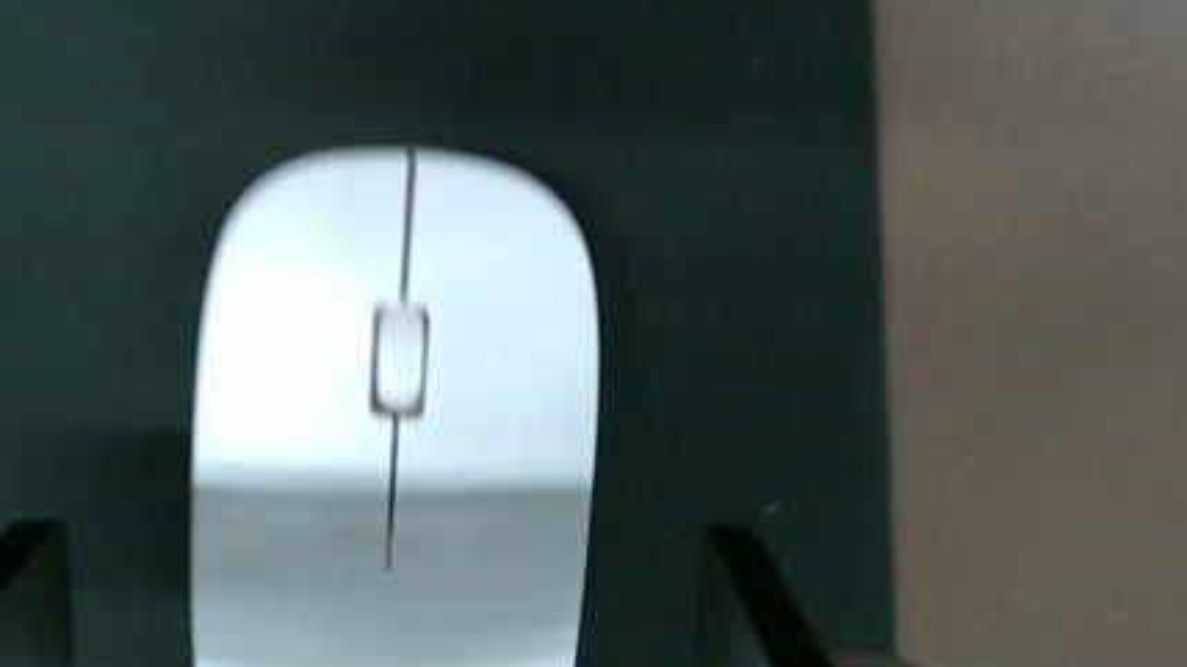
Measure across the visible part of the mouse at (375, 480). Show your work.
Physical size ~ 5.8 cm
Opposite edges: (193, 472), (591, 491)
Size in pixels = sqrt((591 - 193)**2 + (491 - 472)**2) = 398 px
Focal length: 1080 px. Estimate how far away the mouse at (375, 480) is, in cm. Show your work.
Depth = focal length * physical size / size in pixels = 1080 * 5.8 / 398 = 15.7 cm
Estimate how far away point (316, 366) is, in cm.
15.1
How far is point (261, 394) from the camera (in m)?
0.152
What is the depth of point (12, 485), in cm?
17.3
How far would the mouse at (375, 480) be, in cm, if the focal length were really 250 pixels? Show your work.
Depth = focal length * physical size / size in pixels = 250 * 5.8 / 398 = 3.6 cm
